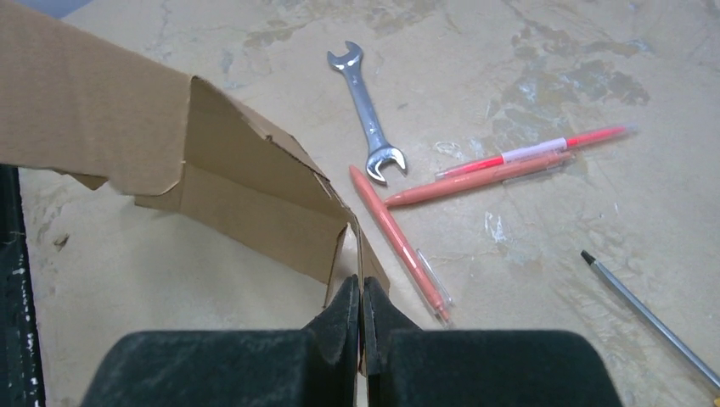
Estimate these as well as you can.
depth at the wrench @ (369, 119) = 13 inches
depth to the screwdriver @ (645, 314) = 9 inches
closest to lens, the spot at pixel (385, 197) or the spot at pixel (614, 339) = the spot at pixel (614, 339)
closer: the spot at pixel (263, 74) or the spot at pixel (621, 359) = the spot at pixel (621, 359)
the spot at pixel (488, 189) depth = 11 inches
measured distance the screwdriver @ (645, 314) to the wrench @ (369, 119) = 10 inches
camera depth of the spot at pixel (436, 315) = 10 inches
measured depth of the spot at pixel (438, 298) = 10 inches
